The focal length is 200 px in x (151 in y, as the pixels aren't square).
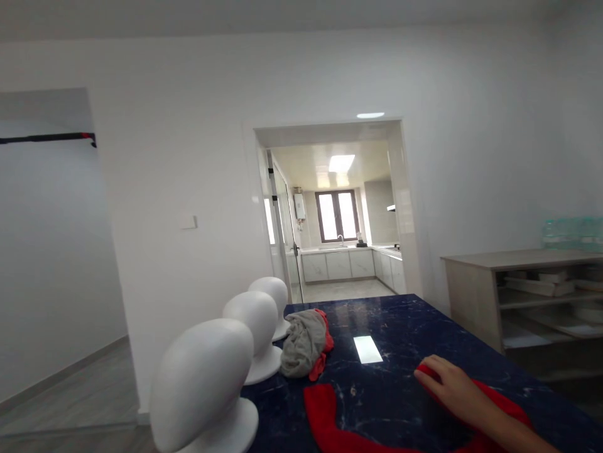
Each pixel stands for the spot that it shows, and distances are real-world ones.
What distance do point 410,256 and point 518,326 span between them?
0.717 metres

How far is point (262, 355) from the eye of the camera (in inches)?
22.41

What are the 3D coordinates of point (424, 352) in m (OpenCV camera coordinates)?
(0.383, 0.520, 0.551)

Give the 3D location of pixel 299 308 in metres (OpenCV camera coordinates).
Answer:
(-0.006, 0.644, 1.163)

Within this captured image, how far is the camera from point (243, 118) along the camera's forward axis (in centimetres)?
108.7

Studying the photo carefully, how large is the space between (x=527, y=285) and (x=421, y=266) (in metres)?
0.507

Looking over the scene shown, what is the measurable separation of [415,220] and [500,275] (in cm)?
71.1

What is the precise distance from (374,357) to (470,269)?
10.398ft

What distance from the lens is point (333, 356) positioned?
61.0 centimetres

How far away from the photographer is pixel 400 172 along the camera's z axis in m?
1.150

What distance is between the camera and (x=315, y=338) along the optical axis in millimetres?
653

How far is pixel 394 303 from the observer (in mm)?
950

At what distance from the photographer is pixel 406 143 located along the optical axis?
1036 mm

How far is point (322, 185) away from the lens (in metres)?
4.386

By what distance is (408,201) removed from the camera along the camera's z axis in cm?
109.2

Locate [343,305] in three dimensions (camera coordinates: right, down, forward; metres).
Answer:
(0.227, 0.559, 1.008)
